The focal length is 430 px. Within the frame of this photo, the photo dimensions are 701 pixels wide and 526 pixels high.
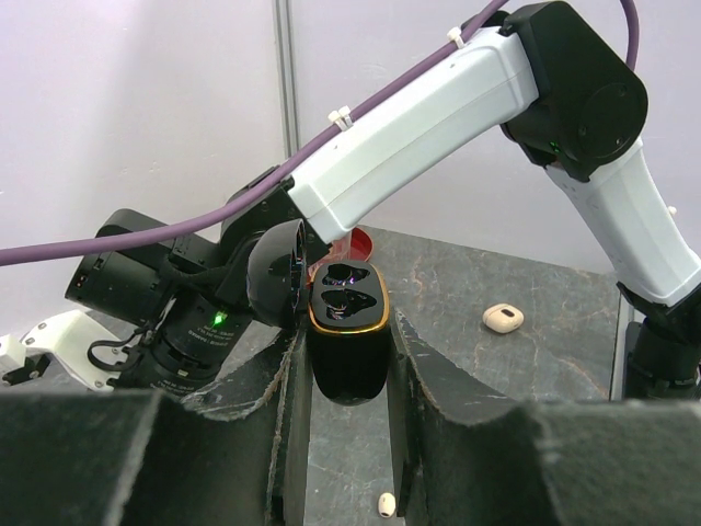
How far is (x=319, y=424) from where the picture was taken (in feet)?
1.480

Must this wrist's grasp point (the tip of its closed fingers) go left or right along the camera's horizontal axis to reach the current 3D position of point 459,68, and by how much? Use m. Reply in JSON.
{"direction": "right", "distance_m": 0.067}

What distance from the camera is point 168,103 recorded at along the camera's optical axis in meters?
0.737

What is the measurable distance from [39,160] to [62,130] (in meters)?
0.053

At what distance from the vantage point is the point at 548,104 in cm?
28.5

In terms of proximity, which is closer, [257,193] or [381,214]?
[257,193]

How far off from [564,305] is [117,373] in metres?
0.598

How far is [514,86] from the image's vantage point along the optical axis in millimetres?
280

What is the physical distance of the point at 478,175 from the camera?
2.687 feet

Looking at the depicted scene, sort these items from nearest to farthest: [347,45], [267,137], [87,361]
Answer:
[87,361] < [347,45] < [267,137]

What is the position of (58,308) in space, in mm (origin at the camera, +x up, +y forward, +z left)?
(-67, 656, 461)

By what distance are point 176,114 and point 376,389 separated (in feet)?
2.541

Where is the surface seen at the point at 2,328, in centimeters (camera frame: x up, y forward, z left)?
(-8.9, 59.8, 49.9)

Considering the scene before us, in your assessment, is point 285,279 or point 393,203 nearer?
point 285,279

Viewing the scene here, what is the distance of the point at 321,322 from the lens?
0.372 ft

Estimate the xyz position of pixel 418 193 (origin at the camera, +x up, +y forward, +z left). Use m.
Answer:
(0.150, 0.898, -0.129)

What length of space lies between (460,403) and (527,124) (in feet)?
0.987

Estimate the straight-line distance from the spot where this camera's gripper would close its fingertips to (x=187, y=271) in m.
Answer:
0.175

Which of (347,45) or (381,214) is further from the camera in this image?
(381,214)

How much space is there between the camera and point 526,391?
0.491 meters

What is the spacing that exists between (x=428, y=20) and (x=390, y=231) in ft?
1.323

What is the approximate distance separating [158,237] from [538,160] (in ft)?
0.988

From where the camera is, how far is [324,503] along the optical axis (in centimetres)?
37.2

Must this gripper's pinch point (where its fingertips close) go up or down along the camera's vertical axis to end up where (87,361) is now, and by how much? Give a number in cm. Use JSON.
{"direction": "down", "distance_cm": 5.1}

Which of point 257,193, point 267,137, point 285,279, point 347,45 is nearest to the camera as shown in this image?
point 285,279

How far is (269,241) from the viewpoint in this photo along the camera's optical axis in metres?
0.122

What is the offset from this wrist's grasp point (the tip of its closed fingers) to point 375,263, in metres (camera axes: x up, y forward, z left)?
(0.022, 0.640, -0.035)
